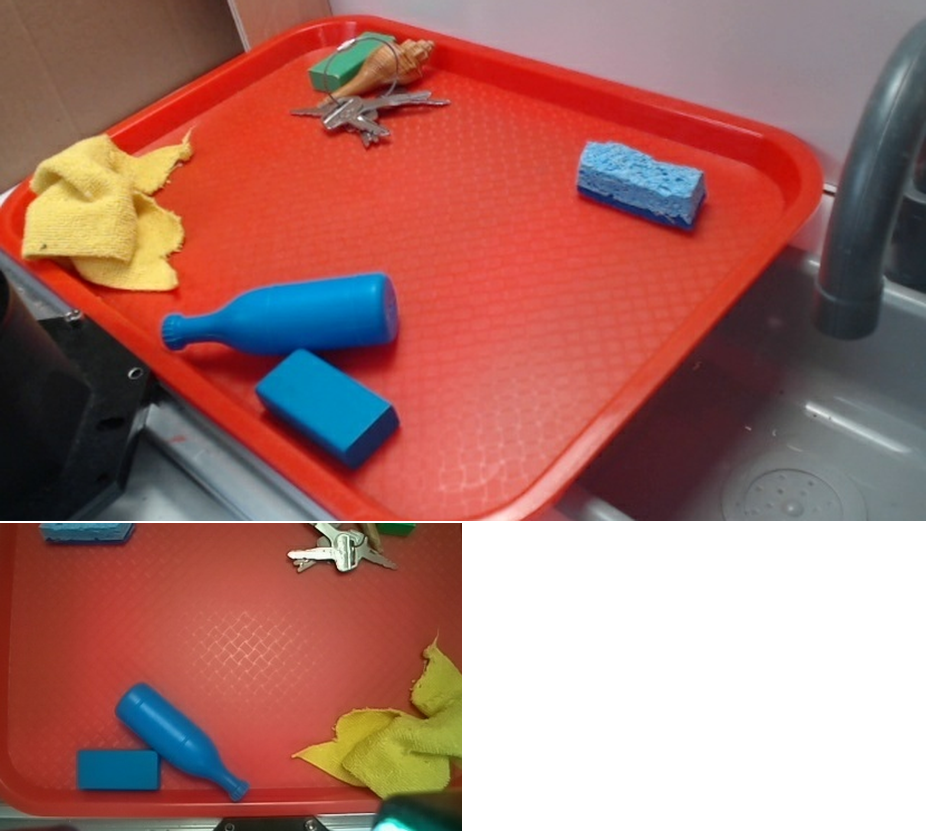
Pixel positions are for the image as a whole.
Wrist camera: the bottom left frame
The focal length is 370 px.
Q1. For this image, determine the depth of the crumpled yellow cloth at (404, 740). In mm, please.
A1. Roughly 266mm.

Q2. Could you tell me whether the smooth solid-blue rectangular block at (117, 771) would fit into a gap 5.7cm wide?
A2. Yes.

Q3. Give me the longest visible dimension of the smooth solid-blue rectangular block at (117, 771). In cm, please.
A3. Roughly 6.2cm.

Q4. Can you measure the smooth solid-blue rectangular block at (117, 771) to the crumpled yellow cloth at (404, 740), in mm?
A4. Roughly 211mm.

